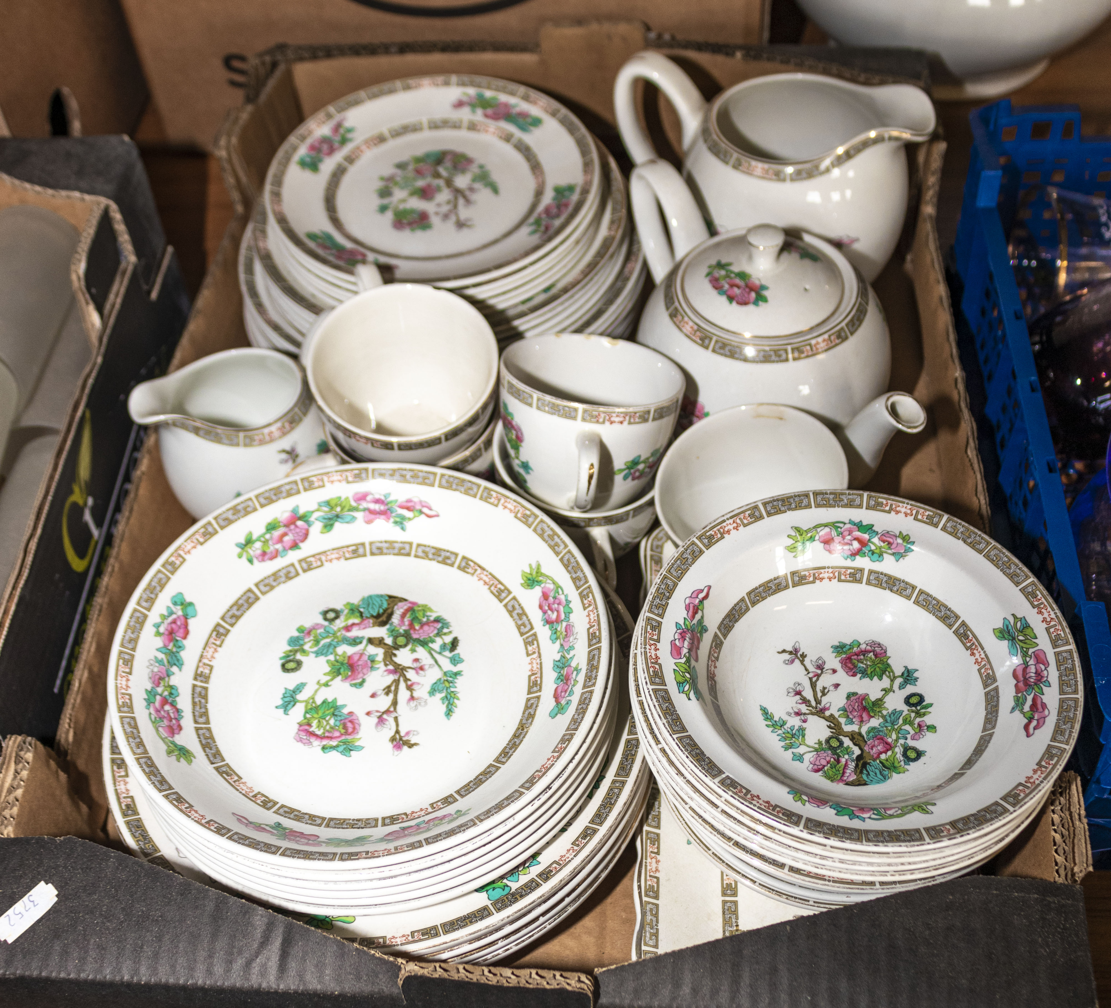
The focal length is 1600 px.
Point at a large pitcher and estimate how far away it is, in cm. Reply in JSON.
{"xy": [791, 151], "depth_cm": 82.1}
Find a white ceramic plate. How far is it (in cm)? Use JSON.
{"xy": [340, 607], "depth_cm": 75.4}
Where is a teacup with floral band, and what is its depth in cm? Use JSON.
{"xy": [588, 418], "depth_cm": 72.9}
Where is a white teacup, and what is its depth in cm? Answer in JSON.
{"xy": [401, 372], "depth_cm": 83.6}
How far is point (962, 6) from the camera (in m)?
0.88
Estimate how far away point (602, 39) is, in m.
0.91
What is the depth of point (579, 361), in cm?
79.7
